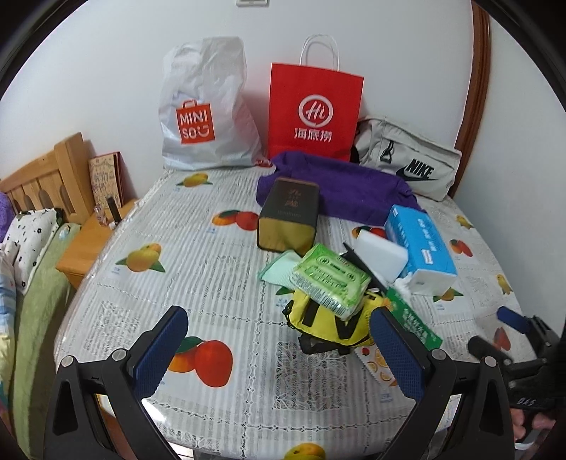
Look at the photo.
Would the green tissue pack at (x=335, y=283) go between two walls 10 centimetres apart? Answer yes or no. Yes
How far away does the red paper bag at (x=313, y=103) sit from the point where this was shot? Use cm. 44.4
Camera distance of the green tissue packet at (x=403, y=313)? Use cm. 22.5
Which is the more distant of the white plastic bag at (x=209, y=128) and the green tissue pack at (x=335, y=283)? white plastic bag
